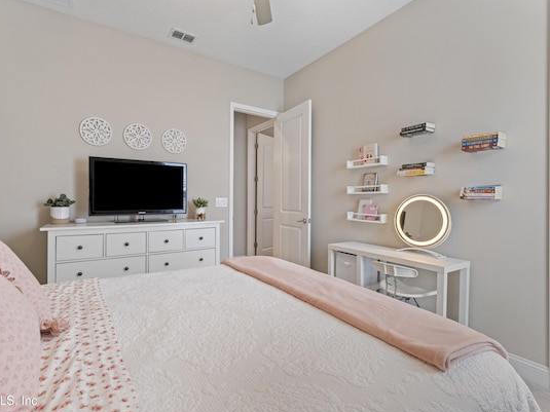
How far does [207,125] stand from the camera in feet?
11.0

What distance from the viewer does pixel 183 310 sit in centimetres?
118

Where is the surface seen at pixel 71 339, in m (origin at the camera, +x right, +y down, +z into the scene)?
(-0.66, 0.43, 0.90)

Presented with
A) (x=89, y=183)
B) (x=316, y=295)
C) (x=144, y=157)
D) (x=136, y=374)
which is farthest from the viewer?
(x=144, y=157)

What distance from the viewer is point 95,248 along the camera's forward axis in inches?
90.7

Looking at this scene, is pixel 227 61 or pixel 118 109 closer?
pixel 118 109

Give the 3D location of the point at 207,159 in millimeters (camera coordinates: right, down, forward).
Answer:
(-810, -549, 3362)

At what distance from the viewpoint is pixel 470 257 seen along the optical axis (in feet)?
7.26

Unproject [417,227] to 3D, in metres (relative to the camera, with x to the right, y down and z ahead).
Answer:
(1.15, 0.17, 2.45)

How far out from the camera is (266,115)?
153 inches

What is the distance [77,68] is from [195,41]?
1194 millimetres

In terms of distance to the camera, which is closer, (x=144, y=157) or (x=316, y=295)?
(x=316, y=295)

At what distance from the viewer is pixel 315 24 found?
2.77 meters

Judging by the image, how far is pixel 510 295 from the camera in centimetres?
204

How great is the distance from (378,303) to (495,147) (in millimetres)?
1483

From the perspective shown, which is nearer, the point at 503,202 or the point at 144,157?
the point at 503,202

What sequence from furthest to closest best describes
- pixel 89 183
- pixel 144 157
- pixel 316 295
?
pixel 144 157 → pixel 89 183 → pixel 316 295

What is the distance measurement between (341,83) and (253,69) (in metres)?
1.18

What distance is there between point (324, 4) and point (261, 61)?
1114 mm

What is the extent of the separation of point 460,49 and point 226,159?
241cm

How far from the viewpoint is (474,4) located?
85.6 inches

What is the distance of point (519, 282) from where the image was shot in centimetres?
200

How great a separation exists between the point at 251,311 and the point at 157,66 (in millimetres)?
2907
